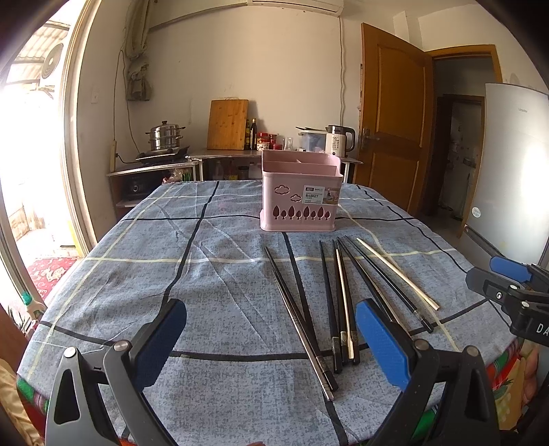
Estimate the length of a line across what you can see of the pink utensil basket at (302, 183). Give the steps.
Physical span ≈ 14.0 cm
Edge pixels: (262, 190), (339, 193)
Span in pixels = √((339 − 262)² + (193 − 190)²) = 77 px
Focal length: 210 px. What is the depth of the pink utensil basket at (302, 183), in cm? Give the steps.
Distance = focal length × physical span / span in pixels = 210 × 14.0 / 77 = 38.2 cm
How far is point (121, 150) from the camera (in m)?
1.232
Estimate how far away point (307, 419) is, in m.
0.118
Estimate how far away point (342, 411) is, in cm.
12.2
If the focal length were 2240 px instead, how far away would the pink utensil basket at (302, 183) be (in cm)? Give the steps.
Distance = focal length × physical span / span in pixels = 2240 × 14.0 / 77 = 407.3 cm
